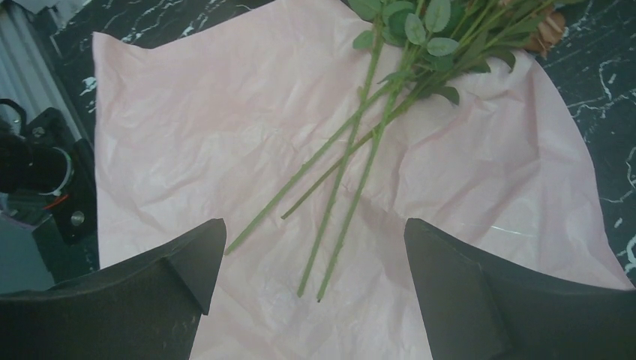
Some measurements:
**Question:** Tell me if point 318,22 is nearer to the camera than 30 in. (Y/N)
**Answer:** Y

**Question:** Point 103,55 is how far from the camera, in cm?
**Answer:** 40.4 cm

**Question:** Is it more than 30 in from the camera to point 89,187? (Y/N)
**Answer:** N

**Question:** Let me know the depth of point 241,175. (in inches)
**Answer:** 15.0 in

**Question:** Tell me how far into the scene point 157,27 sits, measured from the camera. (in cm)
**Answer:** 44.9 cm

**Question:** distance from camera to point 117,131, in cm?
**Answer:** 39.3 cm

